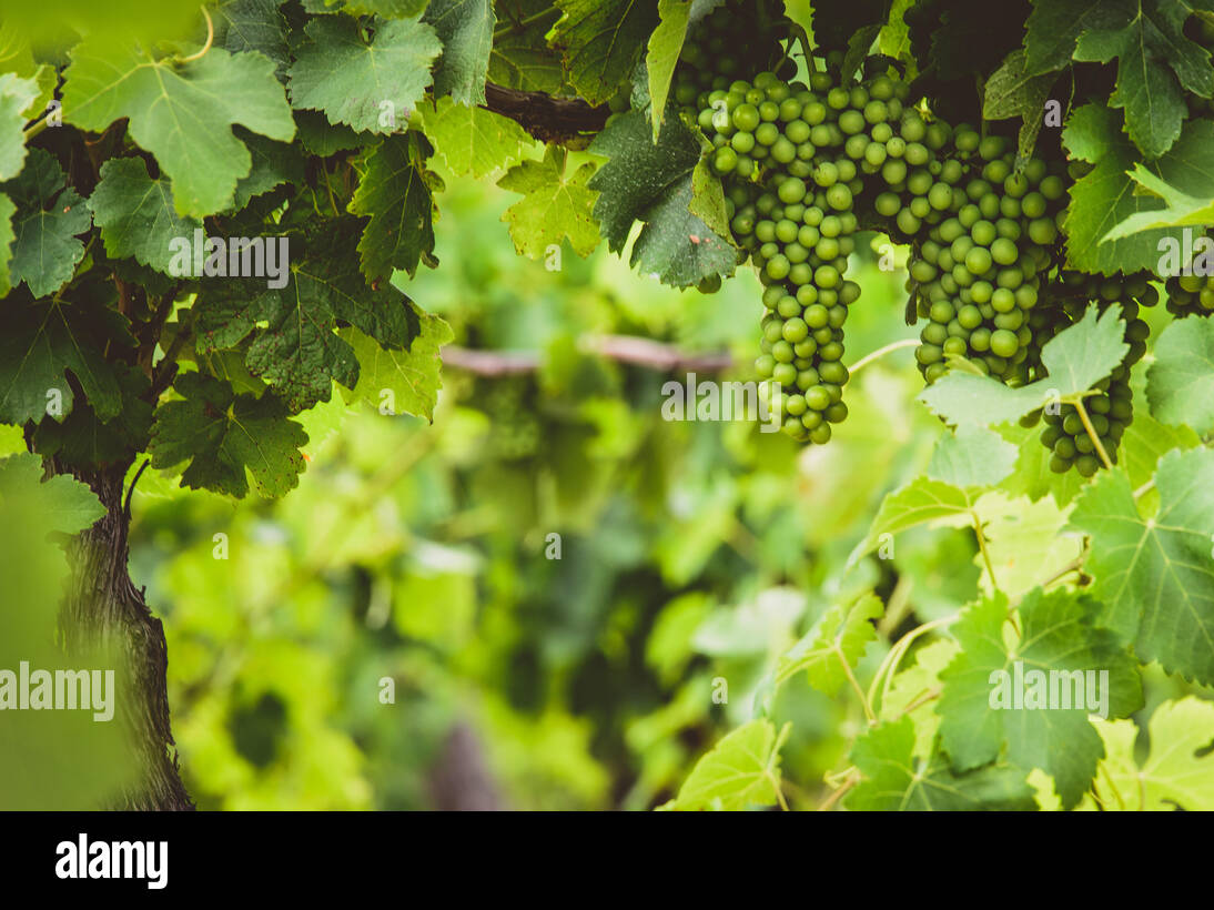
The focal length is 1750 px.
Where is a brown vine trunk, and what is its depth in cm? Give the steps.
Position in the image: (129, 639)
Edge pixels: (86, 468), (160, 809)
Span in pixels = sqrt((160 - 86)**2 + (809 - 468)**2) = 349 px
Physical span ~ 16.3 cm
Depth = focal length * physical span / span in pixels = 1750 * 16.3 / 349 = 81.7 cm
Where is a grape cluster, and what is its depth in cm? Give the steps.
Position in the image: (792, 231)
Edge pixels: (775, 76), (816, 442)
Span in pixels = sqrt((816 - 775)**2 + (442 - 76)**2) = 368 px
Physical span ~ 16.7 cm
Depth = focal length * physical span / span in pixels = 1750 * 16.7 / 368 = 79.4 cm
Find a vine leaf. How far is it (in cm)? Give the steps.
Position in the image: (1174, 564)
Edge pixels: (1157, 463), (1203, 683)
Span in pixels = sqrt((1203 - 1157)**2 + (683 - 463)**2) = 225 px
Physical span ~ 9.7 cm
Depth = focal length * physical span / span in pixels = 1750 * 9.7 / 225 = 75.4 cm
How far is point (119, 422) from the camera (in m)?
0.827
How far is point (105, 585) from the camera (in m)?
0.819
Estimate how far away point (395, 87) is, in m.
0.762
